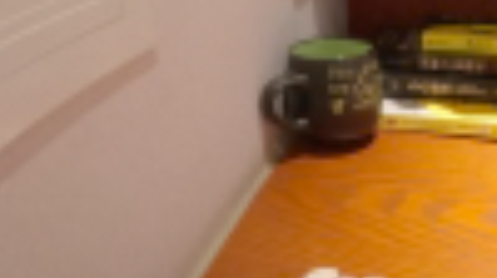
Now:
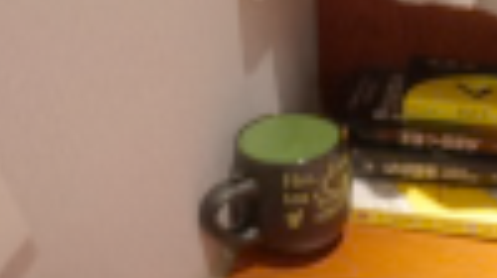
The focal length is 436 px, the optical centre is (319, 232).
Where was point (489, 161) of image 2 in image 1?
[494, 79]
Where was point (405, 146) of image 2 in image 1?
[424, 69]
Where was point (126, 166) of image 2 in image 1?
[216, 35]
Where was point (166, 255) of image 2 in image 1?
[235, 120]
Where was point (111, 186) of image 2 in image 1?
[206, 44]
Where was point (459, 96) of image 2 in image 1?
[467, 33]
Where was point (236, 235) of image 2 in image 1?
[289, 121]
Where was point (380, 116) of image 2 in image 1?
[402, 48]
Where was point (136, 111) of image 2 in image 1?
[225, 1]
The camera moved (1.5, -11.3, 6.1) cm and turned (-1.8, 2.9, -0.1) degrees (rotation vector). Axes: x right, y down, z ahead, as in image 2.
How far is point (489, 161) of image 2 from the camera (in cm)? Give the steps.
Match in image 1: (494, 79)
Lens distortion: too large to triangulate
Estimated depth ~ 36.1 cm
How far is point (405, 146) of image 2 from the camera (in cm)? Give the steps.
Match in image 1: (424, 69)
Lens distortion: too large to triangulate
Estimated depth ~ 38.2 cm
